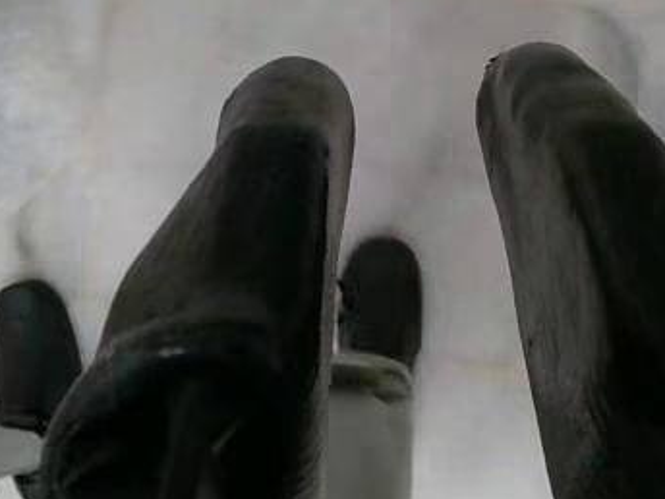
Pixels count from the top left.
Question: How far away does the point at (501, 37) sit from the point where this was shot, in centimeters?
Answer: Approx. 62.0 centimeters

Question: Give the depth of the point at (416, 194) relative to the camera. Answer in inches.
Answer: Approx. 25.5 inches

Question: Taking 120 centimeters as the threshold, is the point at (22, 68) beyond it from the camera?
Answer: No

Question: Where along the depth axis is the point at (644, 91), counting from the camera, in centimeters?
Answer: Approx. 61.0 centimeters

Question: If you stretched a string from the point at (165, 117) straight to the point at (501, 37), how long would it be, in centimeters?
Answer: Approx. 29.1 centimeters

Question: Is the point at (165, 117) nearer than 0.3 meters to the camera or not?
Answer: No

